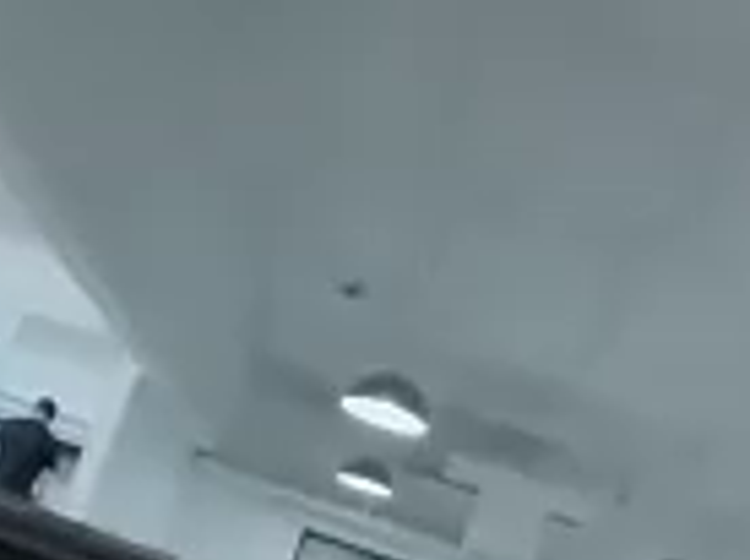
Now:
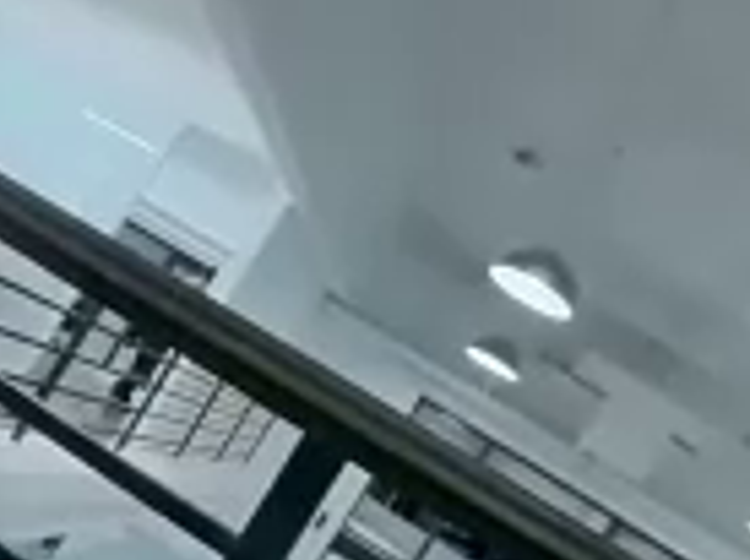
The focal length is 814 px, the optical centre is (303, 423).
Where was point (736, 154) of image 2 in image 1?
[542, 249]
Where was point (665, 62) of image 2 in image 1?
[460, 181]
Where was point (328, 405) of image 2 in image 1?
out of view
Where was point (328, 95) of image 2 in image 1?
[156, 266]
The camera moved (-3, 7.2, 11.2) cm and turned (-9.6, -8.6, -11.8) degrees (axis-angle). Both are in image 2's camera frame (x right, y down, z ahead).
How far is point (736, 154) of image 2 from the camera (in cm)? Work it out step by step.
Match in image 1: (542, 249)
Lens distortion: too large to triangulate
Depth ≈ 353.3 cm
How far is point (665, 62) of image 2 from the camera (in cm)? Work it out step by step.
Match in image 1: (460, 181)
Lens distortion: too large to triangulate
Depth ≈ 327.7 cm
